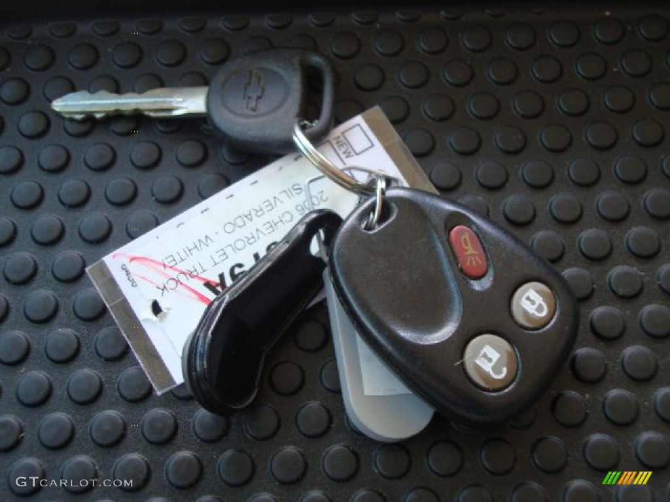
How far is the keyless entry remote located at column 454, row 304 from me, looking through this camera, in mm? 322 mm
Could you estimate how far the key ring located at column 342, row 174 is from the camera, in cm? 34.1 cm
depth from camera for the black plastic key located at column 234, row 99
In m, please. 0.361 m
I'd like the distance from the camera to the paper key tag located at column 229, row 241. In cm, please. 35.6 cm
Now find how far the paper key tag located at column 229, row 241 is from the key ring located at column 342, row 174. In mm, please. 38 mm
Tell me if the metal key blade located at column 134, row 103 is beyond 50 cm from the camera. no
